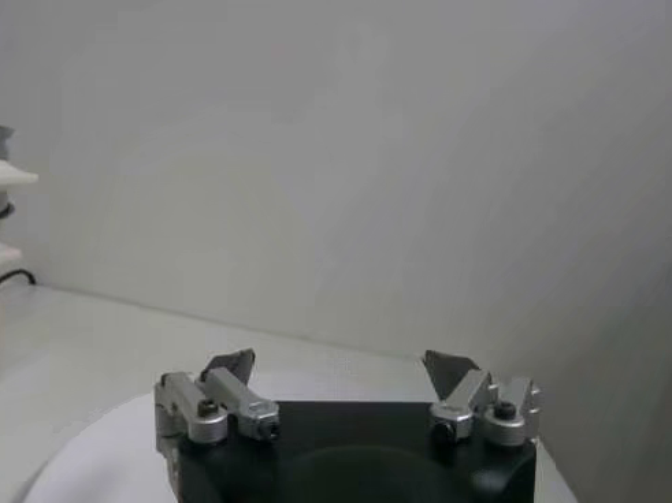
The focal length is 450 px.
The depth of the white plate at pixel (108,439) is 12.3 inches.
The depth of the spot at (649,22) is 20.0 inches.
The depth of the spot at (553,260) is 22.5 inches.
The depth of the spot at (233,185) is 22.9 inches.
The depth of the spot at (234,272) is 23.8 inches.
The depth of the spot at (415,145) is 21.8 inches.
